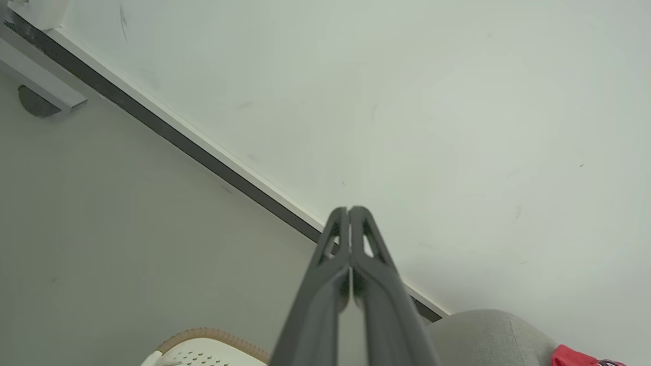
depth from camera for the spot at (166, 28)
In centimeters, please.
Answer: I'd say 60.3 centimeters.
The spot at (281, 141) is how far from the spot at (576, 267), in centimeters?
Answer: Just about 83.7 centimeters.
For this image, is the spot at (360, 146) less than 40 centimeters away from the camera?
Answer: No
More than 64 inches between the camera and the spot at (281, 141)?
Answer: No
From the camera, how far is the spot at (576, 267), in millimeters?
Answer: I'd say 786 millimeters.
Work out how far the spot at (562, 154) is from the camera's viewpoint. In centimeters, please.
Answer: Its depth is about 62.7 centimeters.
